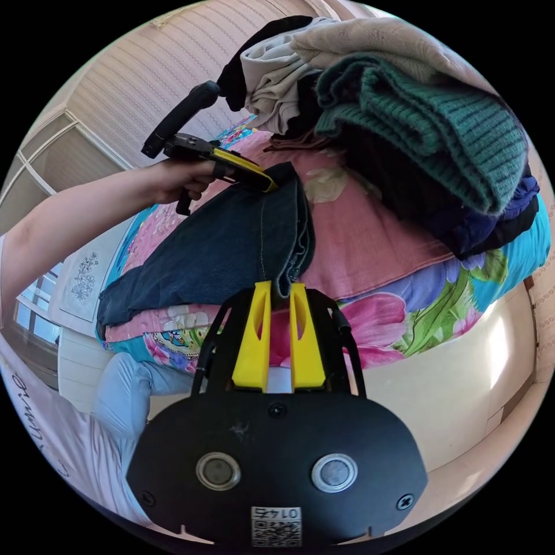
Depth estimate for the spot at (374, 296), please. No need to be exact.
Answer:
Approximately 15 centimeters
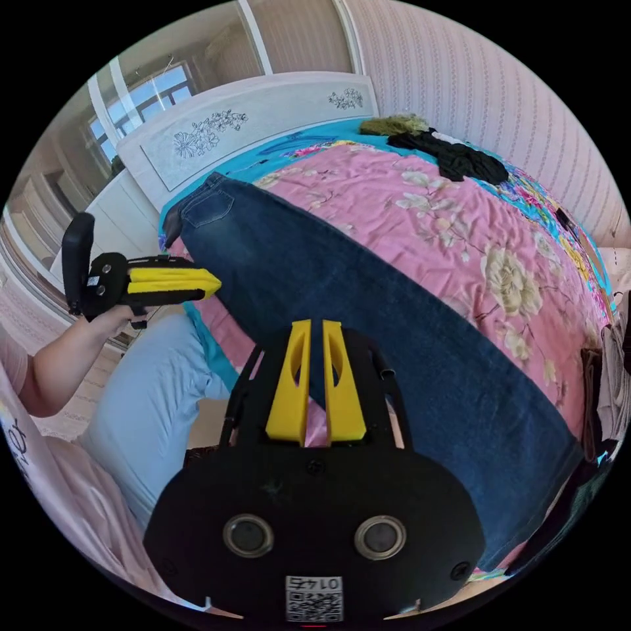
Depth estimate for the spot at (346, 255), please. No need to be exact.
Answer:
Approximately 28 centimeters
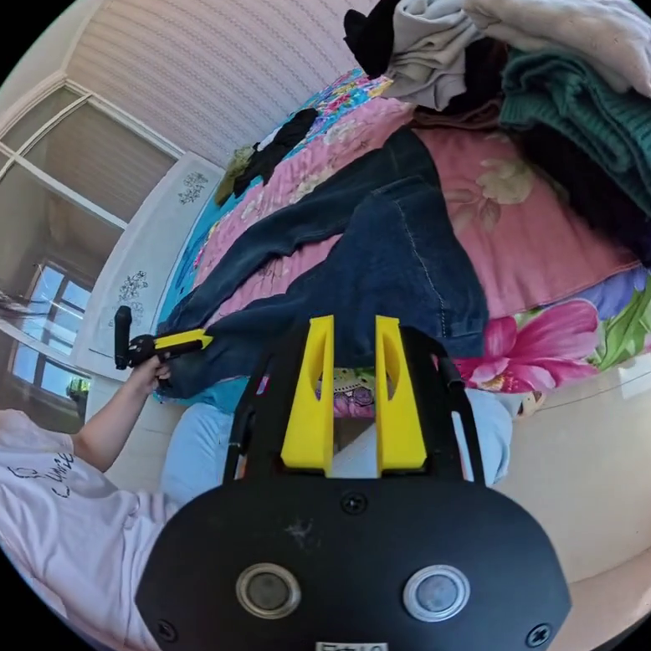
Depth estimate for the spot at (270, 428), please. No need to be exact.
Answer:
Approximately 7 centimeters
